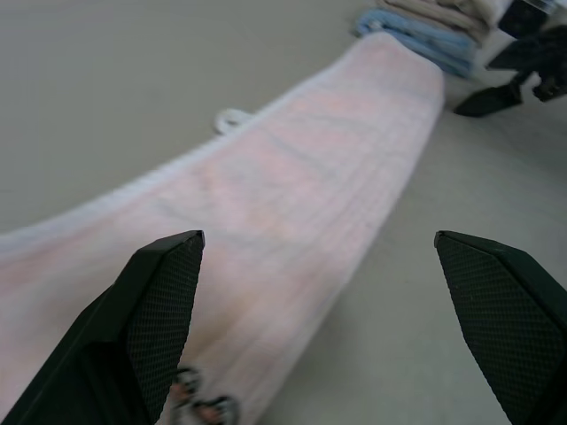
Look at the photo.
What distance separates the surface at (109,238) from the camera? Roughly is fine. About 172 mm.
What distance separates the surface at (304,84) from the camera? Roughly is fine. About 307 mm.
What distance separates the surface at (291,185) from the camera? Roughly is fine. About 215 mm.
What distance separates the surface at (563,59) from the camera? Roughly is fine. About 300 mm.
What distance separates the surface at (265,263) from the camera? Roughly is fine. About 172 mm.
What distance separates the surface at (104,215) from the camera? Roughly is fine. About 180 mm.
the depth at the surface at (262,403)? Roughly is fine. About 129 mm.
